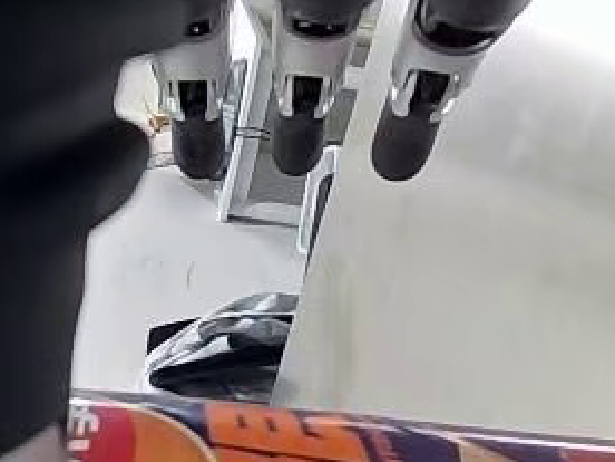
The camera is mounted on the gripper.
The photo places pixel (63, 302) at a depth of 0.057 meters.
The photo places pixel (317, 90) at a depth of 0.183 meters.
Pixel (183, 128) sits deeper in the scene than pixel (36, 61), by 0.144 meters.
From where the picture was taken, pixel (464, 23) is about 0.124 meters away.
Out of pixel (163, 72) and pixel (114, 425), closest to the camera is pixel (114, 425).
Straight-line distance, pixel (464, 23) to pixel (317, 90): 0.064 meters.
